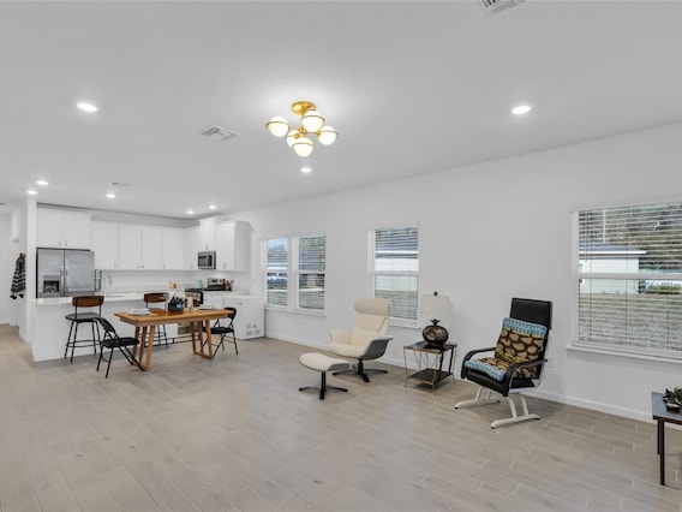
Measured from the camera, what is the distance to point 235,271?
8086mm

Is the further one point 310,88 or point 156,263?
point 156,263

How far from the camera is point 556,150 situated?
4.06m

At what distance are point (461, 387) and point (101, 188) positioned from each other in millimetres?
6112

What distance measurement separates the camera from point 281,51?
87.2 inches

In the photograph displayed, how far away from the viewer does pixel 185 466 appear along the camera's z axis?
2659mm

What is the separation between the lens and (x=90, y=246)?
778 cm

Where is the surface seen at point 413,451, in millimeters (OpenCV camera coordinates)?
(572, 1543, 2948)

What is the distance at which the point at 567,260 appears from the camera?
4.00 meters

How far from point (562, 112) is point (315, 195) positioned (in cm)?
419

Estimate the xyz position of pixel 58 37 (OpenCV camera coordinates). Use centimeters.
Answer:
(-160, -123, 208)

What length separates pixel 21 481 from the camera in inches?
96.9

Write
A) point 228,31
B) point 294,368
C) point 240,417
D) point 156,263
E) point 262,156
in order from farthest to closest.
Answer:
point 156,263 > point 294,368 > point 262,156 > point 240,417 > point 228,31

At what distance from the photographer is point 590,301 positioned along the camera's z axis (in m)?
3.90

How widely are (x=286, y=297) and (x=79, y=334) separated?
3445 millimetres

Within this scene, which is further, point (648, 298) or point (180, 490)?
point (648, 298)

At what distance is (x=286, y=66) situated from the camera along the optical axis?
2388 millimetres

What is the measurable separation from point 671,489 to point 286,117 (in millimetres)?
3854

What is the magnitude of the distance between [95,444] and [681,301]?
521 centimetres

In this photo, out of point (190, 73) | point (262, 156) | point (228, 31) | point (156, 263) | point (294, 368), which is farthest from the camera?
point (156, 263)

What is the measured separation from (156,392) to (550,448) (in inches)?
157

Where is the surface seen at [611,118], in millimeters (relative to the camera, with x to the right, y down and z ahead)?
(2356, -1198, 3271)

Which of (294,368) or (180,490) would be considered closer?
(180,490)
